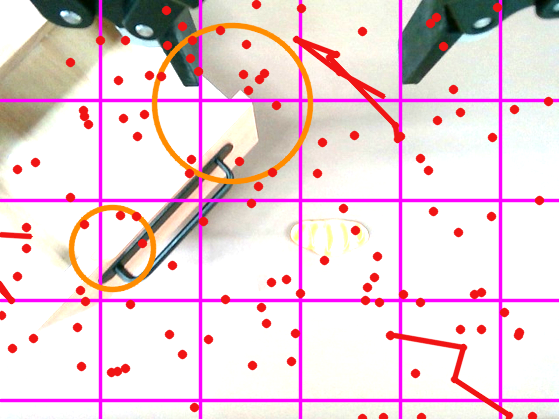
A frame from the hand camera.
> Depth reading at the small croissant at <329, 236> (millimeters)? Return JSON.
{"result_mm": 603}
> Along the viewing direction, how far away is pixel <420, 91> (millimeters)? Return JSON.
{"result_mm": 648}
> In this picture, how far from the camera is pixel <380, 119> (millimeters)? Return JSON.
{"result_mm": 643}
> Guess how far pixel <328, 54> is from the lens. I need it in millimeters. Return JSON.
{"result_mm": 655}
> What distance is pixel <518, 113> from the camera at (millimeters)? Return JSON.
{"result_mm": 645}
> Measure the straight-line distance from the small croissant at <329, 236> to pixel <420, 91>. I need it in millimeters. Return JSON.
{"result_mm": 334}
